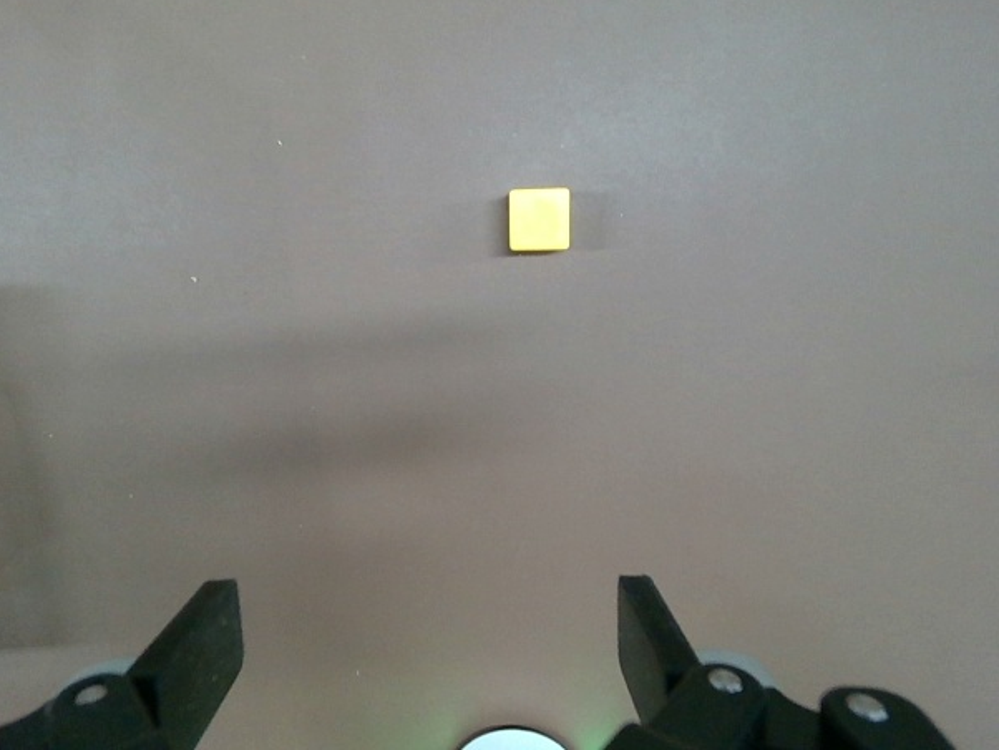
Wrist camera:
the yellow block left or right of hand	right
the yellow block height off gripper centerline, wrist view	up by 5.4 inches
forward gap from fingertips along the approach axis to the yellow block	16.4 inches
